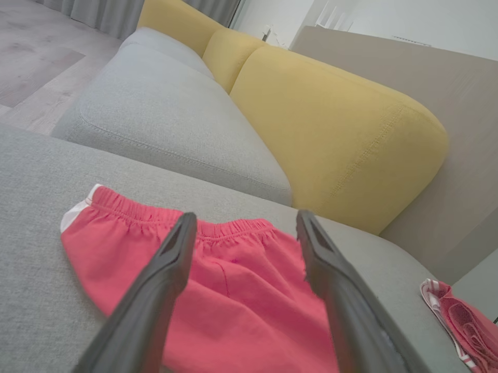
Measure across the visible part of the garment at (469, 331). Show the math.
Real size ≈ 6.0 cm
Edges: (454, 343), (487, 318)
Apparent size = √((487 − 454)² + (343 − 318)²) = 41 px
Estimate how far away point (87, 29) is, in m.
2.572
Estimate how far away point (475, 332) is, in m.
0.344
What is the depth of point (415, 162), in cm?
63.8
